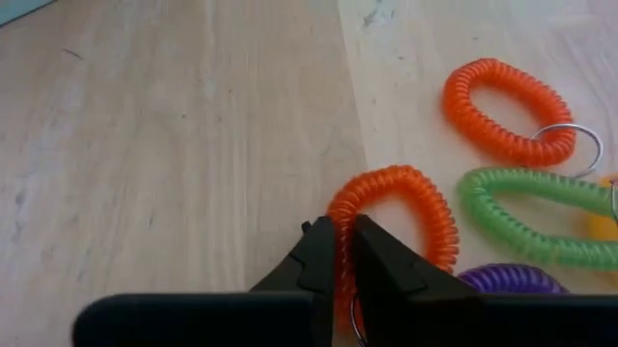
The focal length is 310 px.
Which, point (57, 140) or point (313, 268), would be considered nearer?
point (313, 268)

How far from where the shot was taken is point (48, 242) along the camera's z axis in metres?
0.090

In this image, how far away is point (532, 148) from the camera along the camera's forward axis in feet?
0.361

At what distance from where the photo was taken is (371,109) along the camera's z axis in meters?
0.117

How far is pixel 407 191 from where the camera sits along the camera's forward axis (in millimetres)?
105

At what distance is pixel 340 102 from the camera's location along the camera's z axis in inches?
4.58

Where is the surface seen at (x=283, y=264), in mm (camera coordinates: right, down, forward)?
(-6, 20, 69)

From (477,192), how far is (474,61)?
0.184ft

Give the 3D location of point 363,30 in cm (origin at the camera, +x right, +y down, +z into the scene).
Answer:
(2.2, -6.1, 13.0)

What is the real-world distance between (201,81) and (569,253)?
0.136 m

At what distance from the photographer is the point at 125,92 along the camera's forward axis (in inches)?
4.34

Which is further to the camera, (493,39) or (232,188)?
(493,39)

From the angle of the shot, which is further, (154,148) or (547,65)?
(547,65)

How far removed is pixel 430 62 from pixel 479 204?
6.2 centimetres

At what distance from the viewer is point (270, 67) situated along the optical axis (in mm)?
119

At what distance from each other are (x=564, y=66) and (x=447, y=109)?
0.062 meters

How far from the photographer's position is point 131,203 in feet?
0.317
